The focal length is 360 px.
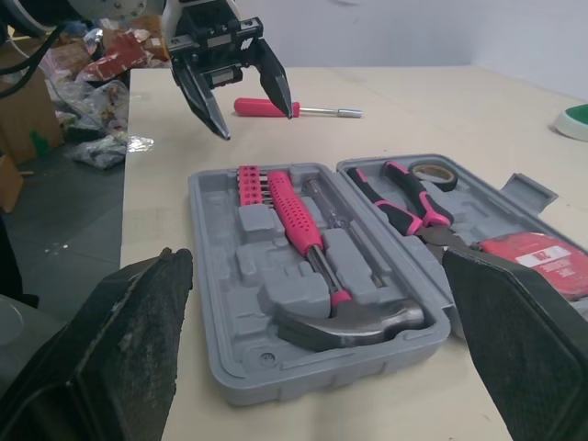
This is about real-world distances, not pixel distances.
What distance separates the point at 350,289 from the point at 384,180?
0.152 meters

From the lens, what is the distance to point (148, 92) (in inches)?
21.28

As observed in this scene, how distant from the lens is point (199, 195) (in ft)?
0.873

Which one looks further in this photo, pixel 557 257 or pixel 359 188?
pixel 359 188

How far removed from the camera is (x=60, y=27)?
321mm

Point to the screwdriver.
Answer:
(262, 107)

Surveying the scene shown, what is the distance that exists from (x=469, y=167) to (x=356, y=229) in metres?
0.218

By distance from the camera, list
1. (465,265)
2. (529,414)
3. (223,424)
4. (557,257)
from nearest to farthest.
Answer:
(529,414) → (465,265) → (223,424) → (557,257)

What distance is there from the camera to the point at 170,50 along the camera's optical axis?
27.4 cm

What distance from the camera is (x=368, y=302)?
0.202 meters

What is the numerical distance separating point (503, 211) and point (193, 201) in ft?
0.807

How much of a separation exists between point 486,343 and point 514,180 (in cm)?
26.7

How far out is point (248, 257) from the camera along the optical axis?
223 millimetres

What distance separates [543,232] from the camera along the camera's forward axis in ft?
0.874

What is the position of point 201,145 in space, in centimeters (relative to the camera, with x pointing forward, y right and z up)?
(39.3, -10.2, 8.3)

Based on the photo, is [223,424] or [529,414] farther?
[223,424]

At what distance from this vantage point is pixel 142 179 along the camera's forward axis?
324 mm

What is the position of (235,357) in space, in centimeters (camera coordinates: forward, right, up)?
(17.1, -2.8, -6.5)
